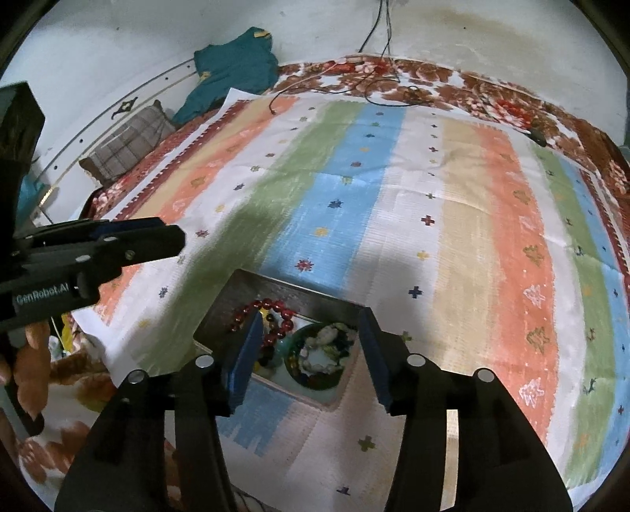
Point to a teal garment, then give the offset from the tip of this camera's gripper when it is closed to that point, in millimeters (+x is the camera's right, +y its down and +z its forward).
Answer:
(232, 67), offset (-342, -828, 607)

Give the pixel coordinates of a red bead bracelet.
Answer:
(272, 305)

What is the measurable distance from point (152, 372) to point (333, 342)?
0.748 feet

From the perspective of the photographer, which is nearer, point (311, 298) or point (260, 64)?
point (311, 298)

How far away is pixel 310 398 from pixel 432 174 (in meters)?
0.393

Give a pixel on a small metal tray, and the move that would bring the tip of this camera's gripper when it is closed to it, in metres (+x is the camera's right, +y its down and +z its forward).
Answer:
(236,294), offset (-0.085, 0.003, 0.122)

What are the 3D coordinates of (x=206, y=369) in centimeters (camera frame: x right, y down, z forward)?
(-3.7, 3.8, 7.1)

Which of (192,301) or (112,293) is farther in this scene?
(112,293)

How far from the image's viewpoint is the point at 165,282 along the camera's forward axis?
0.319m

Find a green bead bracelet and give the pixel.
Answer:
[315, 360]

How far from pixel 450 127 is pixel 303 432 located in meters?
0.670

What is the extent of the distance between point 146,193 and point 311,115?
1.571 ft

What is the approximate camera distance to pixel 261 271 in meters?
0.313

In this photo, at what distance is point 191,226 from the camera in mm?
385

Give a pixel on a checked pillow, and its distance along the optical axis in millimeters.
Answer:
(126, 146), 592 millimeters

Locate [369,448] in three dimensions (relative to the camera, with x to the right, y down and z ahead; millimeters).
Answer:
(50, 173, 165)

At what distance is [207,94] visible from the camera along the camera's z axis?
715 millimetres

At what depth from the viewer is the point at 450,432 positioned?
164 mm

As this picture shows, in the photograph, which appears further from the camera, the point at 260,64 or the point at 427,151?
the point at 260,64

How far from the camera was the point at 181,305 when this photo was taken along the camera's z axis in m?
0.290

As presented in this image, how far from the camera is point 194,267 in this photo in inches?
12.87

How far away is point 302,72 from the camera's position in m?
0.780

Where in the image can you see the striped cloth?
[394,197]
